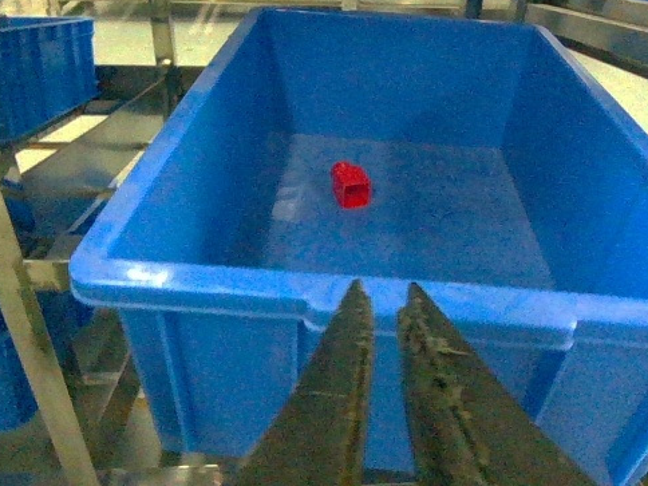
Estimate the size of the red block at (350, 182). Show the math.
Real size: about 5.3 cm
Edge pixels: (350, 164), (350, 208)
Size in the image = 208 - 164 = 44 px
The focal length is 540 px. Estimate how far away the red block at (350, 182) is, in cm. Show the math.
Depth = focal length * real size / size in the image = 540 * 5.3 / 44 = 65.0 cm
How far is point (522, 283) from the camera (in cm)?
51.1
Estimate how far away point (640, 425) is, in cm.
28.2
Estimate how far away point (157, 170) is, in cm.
32.4
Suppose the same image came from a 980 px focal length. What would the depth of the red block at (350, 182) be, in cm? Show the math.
Depth = focal length * real size / size in the image = 980 * 5.3 / 44 = 118.0 cm
